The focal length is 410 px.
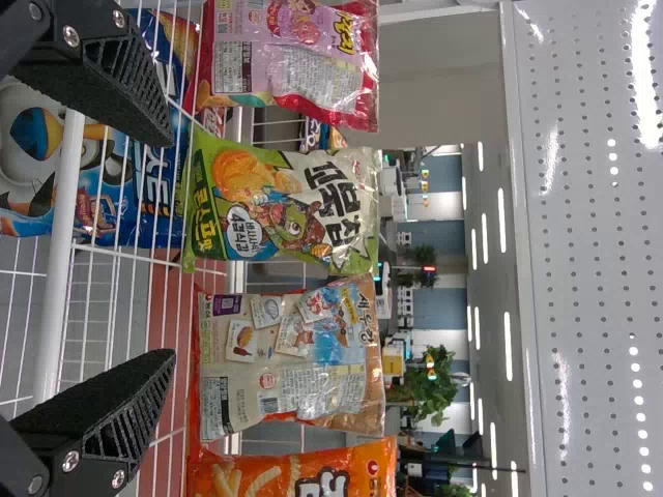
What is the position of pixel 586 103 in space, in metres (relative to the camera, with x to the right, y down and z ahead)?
(0.278, -0.160, 0.449)

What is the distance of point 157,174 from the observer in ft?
1.50

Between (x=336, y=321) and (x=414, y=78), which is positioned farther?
(x=414, y=78)

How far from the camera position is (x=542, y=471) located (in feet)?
1.35

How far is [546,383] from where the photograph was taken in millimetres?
421

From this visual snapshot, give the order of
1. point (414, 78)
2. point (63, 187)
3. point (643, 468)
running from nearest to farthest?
point (63, 187), point (643, 468), point (414, 78)

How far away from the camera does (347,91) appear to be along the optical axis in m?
0.49

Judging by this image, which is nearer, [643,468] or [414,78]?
[643,468]

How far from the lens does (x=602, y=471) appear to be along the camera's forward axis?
1.320 feet

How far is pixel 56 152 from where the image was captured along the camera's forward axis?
0.43m

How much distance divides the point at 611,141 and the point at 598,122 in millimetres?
25

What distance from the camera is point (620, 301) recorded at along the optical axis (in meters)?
0.41

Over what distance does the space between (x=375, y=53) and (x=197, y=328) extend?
15.35 inches

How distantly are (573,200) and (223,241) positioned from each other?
373 millimetres

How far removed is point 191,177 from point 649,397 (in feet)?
1.69

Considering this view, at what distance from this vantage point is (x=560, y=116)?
0.45m

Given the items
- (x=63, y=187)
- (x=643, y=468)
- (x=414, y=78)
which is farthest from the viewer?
(x=414, y=78)

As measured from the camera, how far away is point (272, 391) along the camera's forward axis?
0.40m

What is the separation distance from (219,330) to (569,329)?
1.183ft

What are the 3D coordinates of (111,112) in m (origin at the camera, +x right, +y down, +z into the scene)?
(-0.071, -0.042, 0.128)

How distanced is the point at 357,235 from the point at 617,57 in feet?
1.16

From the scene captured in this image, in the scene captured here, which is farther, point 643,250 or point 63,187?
point 643,250

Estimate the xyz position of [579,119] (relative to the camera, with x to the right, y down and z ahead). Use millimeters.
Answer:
(269, -140, 447)
